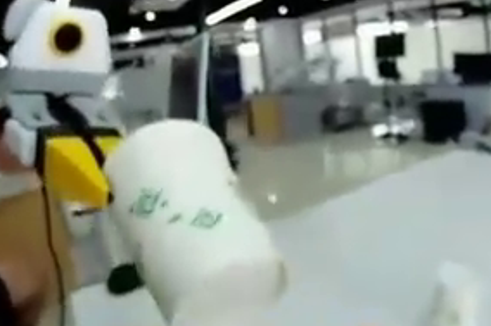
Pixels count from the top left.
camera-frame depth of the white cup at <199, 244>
13.5 centimeters or so.
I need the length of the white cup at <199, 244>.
About 9.8 centimeters.
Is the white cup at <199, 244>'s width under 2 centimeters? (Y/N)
N
